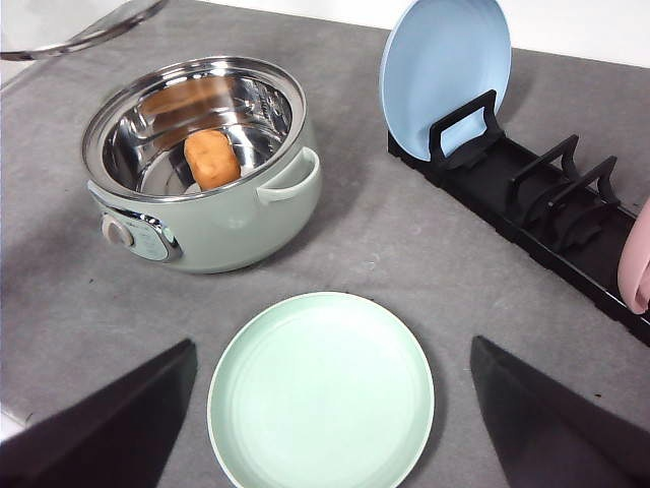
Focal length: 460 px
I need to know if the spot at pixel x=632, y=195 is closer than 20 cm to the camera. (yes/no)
No.
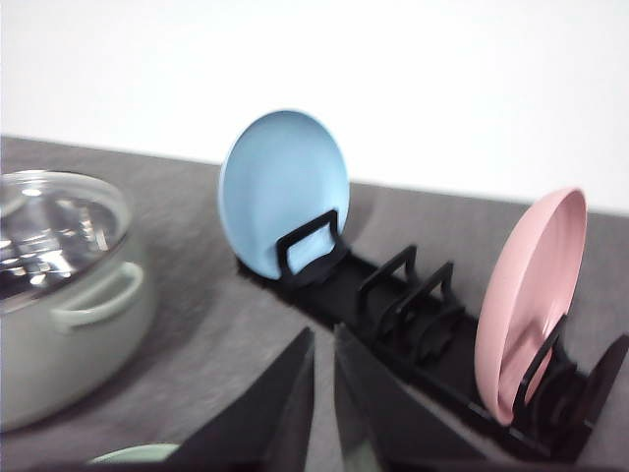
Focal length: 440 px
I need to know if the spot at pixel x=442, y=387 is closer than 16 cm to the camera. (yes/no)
No.
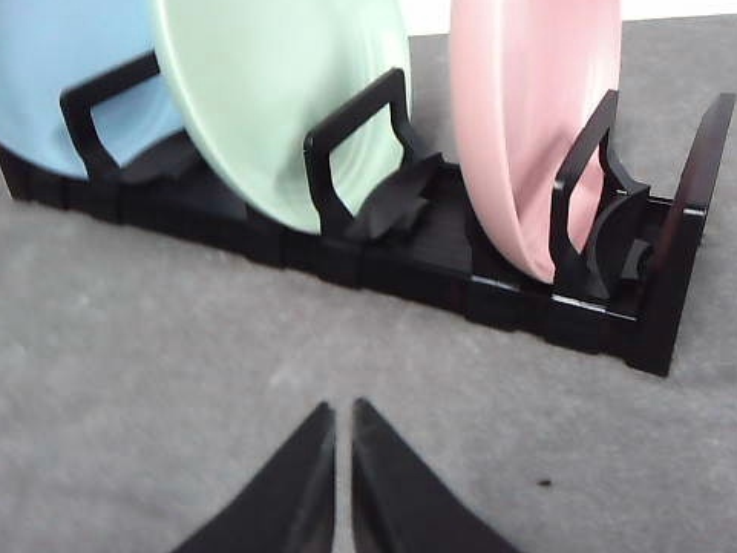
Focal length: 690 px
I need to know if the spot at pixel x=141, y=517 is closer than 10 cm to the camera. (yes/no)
No.
